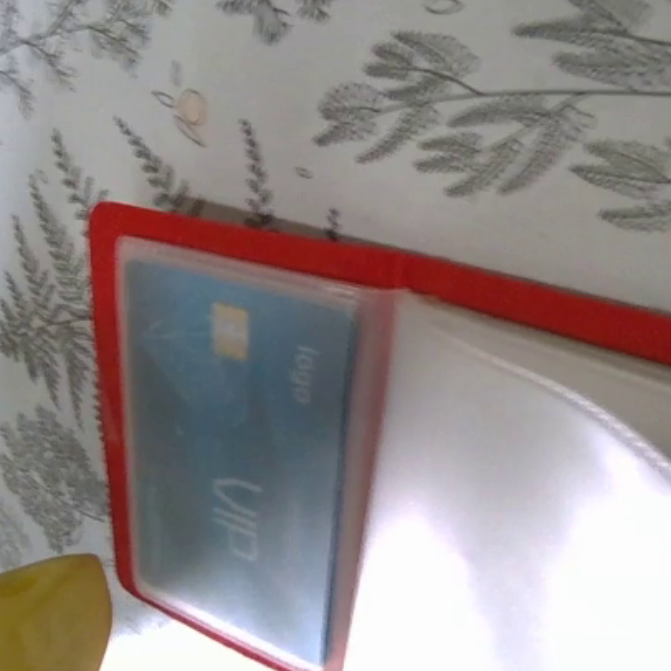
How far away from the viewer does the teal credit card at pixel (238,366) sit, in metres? 0.130
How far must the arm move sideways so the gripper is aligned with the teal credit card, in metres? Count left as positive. +0.023
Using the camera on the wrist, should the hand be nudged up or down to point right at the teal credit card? up
